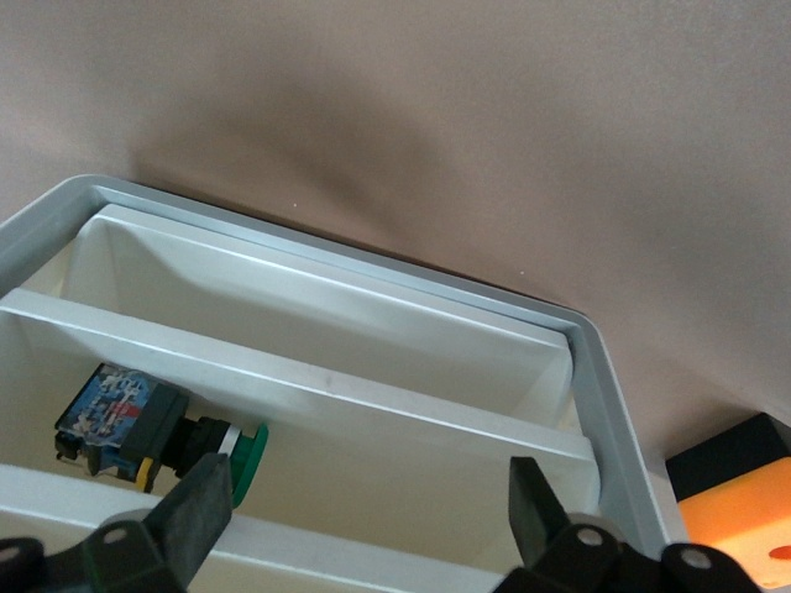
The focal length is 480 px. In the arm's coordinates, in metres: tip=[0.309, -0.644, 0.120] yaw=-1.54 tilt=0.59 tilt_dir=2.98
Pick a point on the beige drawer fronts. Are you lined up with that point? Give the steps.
Beige drawer fronts: at (333, 377)
Going straight down, the gripper lands at: (369, 482)
Error right in the image ≈ -0.022 m
Error up in the image ≈ 0.005 m
Image right, in the arm's axes = (cos(yaw), sin(yaw)) = (cos(-1.54), sin(-1.54)) = (0.031, -1.000)
Image up, in the arm's axes = (-sin(yaw), cos(yaw)) = (1.000, 0.031)
Move = error right · image right + error up · image up = -0.022 · (0.031, -1.000) + 0.005 · (1.000, 0.031) = (0.004, 0.022) m
New position = tip + move = (0.309, -0.644) + (0.004, 0.022) = (0.313, -0.622) m
Distance to move = √(0.004² + 0.022²) = 0.022 m
Lined up (within 0.02 m)? 0.022 ≥ 0.02, so no
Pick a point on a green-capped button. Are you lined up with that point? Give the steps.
Green-capped button: at (161, 431)
Going straight down, the gripper lands at: (369, 482)
Error right in the image ≈ -0.089 m
Error up in the image ≈ -0.010 m (as if seen from straight overhead; perspective puts the point's pixel above the landing spot)
Image right, in the arm's axes = (cos(yaw), sin(yaw)) = (cos(-1.54), sin(-1.54)) = (0.031, -1.000)
Image up, in the arm's axes = (-sin(yaw), cos(yaw)) = (1.000, 0.031)
Move = error right · image right + error up · image up = -0.089 · (0.031, -1.000) + (-0.010) · (1.000, 0.031) = (-0.013, 0.089) m
New position = tip + move = (0.309, -0.644) + (-0.013, 0.089) = (0.296, -0.555) m
Distance to move = √((-0.013)² + 0.089²) = 0.090 m
Lined up (within 0.02 m)? 0.090 ≥ 0.02, so no
